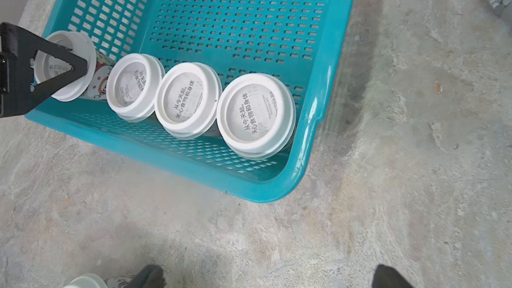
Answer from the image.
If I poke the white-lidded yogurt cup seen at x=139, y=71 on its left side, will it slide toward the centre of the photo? Yes.
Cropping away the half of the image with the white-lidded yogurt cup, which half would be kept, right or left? Right.
